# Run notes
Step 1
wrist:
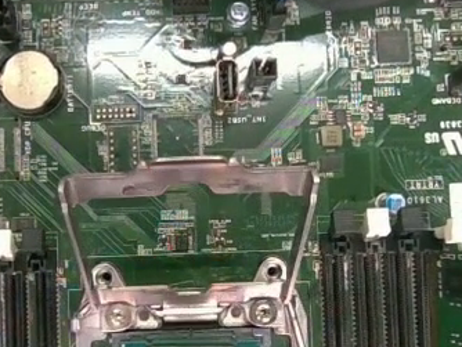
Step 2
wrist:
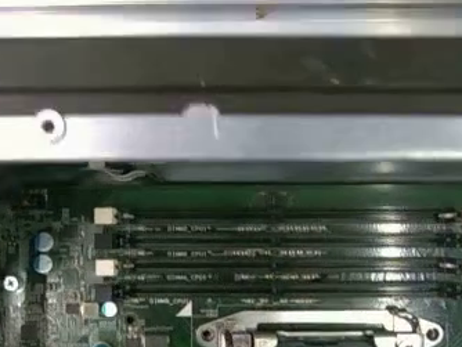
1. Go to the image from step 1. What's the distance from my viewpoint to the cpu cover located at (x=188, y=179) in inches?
roughly 7.0 inches
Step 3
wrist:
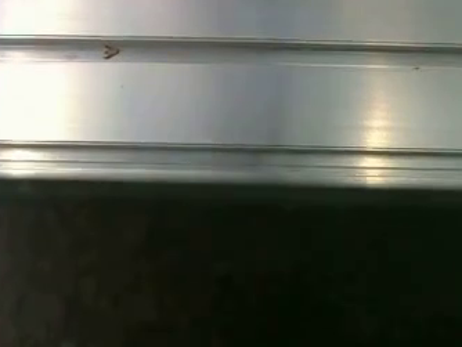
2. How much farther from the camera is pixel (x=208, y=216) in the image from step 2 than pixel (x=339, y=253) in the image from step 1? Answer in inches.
1.8 inches
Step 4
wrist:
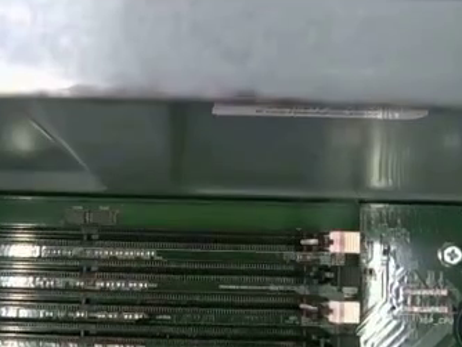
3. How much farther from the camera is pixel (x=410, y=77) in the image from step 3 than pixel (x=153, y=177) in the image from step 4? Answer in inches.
2.5 inches
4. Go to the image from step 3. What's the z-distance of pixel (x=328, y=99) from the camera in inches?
roughly 8.2 inches
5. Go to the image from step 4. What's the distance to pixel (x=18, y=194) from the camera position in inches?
roughly 6.8 inches
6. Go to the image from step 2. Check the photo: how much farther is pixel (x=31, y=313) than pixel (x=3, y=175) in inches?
roughly 1.3 inches
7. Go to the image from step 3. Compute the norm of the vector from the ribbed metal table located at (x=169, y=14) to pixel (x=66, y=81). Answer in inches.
roughly 1.8 inches
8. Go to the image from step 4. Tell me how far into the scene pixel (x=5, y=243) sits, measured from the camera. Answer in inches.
roughly 6.7 inches
